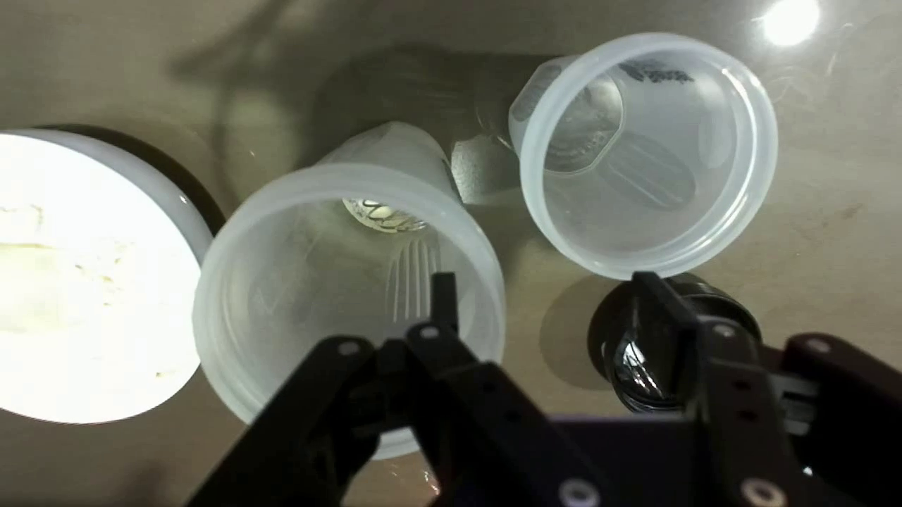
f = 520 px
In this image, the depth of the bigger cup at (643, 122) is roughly 285 millimeters.
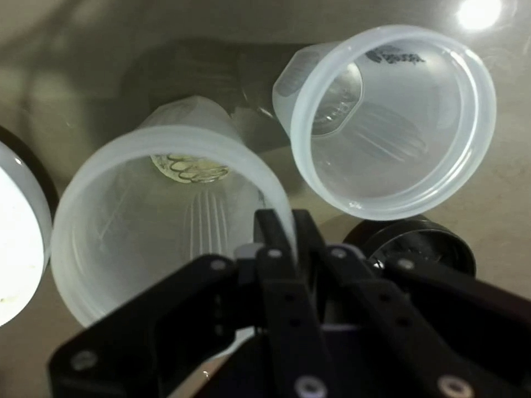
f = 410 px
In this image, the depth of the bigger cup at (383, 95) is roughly 279 millimeters.
